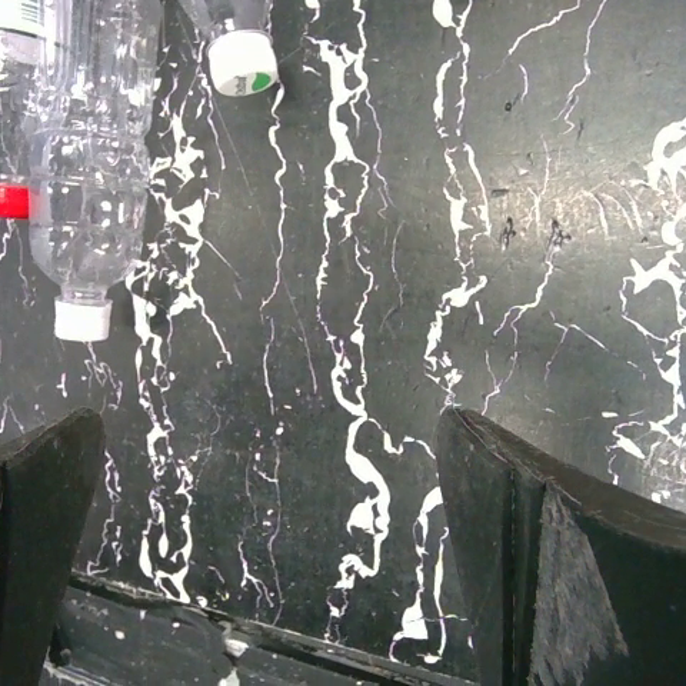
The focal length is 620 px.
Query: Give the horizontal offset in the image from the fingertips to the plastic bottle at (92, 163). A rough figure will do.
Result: left 10 cm
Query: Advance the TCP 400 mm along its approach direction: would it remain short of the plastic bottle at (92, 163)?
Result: no
